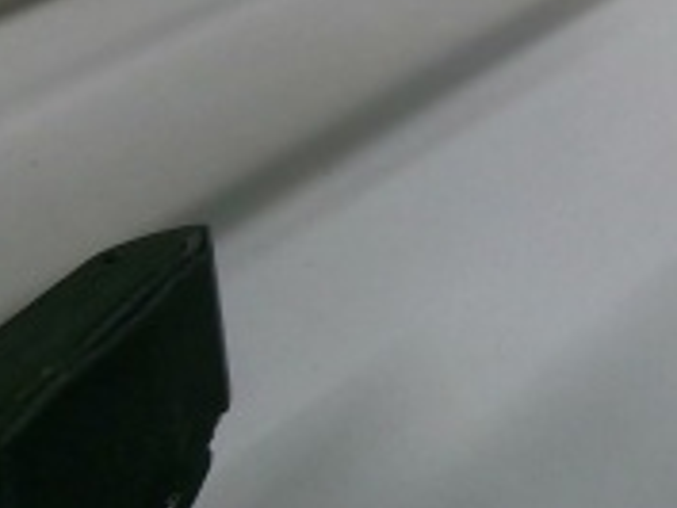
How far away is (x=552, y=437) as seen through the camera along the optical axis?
0.12 metres

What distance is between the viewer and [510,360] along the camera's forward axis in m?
0.13

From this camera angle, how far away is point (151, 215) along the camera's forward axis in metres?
0.15

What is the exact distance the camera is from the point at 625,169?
0.15 m

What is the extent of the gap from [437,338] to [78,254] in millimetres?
61

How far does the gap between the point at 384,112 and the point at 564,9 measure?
49 millimetres

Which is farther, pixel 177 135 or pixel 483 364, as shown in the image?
pixel 177 135

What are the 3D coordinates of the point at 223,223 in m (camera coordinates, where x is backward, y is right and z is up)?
(-0.150, -0.019, 0.005)

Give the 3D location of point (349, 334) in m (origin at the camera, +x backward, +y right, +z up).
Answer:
(-0.137, 0.002, -0.013)

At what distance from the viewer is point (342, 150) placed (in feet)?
0.51

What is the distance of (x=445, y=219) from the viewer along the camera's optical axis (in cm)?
14.7

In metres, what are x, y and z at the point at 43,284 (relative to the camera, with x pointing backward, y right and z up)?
(-0.146, -0.046, -0.005)

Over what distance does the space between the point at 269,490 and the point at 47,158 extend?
0.241ft

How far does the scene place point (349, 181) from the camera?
0.15 metres

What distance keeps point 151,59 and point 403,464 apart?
9.5 centimetres

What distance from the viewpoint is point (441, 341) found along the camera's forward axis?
0.14 m

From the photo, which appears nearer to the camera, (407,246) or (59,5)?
(407,246)

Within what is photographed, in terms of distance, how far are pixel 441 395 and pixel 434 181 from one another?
0.135ft

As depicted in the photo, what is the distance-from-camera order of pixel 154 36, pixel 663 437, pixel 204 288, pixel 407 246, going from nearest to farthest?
1. pixel 204 288
2. pixel 663 437
3. pixel 407 246
4. pixel 154 36

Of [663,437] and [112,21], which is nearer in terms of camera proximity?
[663,437]

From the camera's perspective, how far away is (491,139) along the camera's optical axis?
0.16 meters

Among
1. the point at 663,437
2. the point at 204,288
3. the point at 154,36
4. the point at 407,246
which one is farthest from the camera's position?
the point at 154,36

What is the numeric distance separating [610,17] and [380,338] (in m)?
0.09
